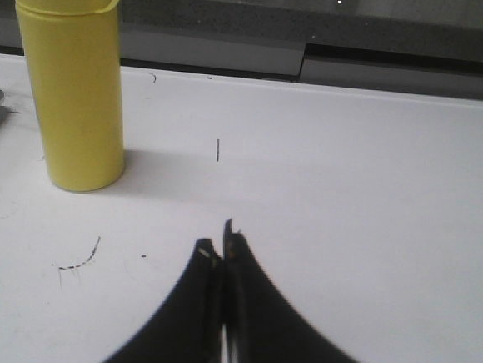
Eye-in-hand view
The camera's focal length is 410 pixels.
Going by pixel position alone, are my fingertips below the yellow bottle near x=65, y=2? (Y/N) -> Y
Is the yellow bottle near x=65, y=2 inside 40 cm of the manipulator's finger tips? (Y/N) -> Y
